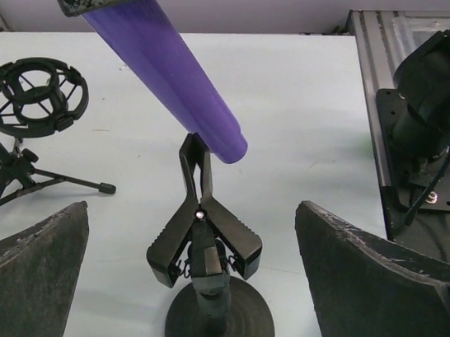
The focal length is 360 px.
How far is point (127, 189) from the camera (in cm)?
47.3
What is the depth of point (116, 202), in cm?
46.2
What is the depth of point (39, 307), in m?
0.102
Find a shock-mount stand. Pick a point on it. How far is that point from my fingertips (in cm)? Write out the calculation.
Where the fingertips would meet: pixel (191, 210), depth ≈ 14.9 cm
Shock-mount stand: pixel (217, 329), depth ≈ 33.8 cm
Forward = object depth - fingertip depth = 33.8 - 14.9 = 18.9 cm
Right of the fingertips ≈ 2.3 cm
Down from the fingertips ≈ 13.8 cm
Total distance = sqrt(forward^2 + right^2 + down^2) = sqrt(18.9^2 + 2.3^2 + 13.8^2) = 23.5 cm
